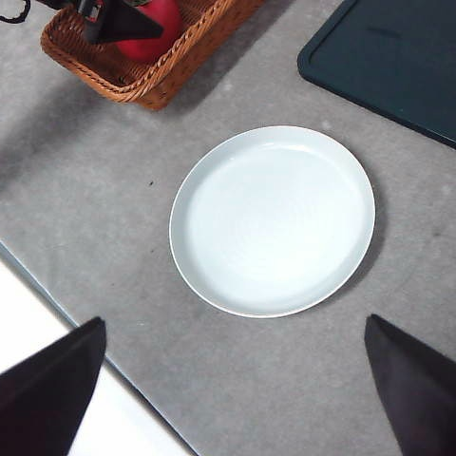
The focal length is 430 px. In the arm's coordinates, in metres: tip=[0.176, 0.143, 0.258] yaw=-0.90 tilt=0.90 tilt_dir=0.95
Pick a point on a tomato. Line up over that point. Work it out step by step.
Tomato: pixel (162, 23)
Where the gripper would land: (334, 406)
Offset right in the image: about -0.138 m
Offset up in the image: about 0.379 m
Image right, in the arm's axes = (cos(yaw), sin(yaw)) = (cos(-0.90), sin(-0.90)) = (0.622, -0.783)
Image up, in the arm's axes = (-sin(yaw), cos(yaw)) = (0.783, 0.622)
Move = offset right * image right + offset up * image up = -0.138 * (0.622, -0.783) + 0.379 * (0.783, 0.622) = (0.211, 0.344) m
New position = tip + move = (0.176, 0.143) + (0.211, 0.344) = (0.387, 0.487) m
Distance to move = sqrt(0.211^2 + 0.344^2) = 0.404 m
Lined up before the move (within 0.02 m)? 0.404 >= 0.02, so no
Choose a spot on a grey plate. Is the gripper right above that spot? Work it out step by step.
Grey plate: pixel (273, 218)
Where the gripper would land: (334, 406)
Offset right in the image: about -0.039 m
Offset up in the image: about 0.157 m
Image right, in the arm's axes = (cos(yaw), sin(yaw)) = (cos(-0.90), sin(-0.90)) = (0.622, -0.783)
Image up, in the arm's axes = (-sin(yaw), cos(yaw)) = (0.783, 0.622)
Move = offset right * image right + offset up * image up = -0.039 * (0.622, -0.783) + 0.157 * (0.783, 0.622) = (0.099, 0.128) m
New position = tip + move = (0.176, 0.143) + (0.099, 0.128) = (0.275, 0.271) m
Distance to move = sqrt(0.099^2 + 0.128^2) = 0.162 m
Lined up (within 0.02 m)? 0.162 >= 0.02, so no
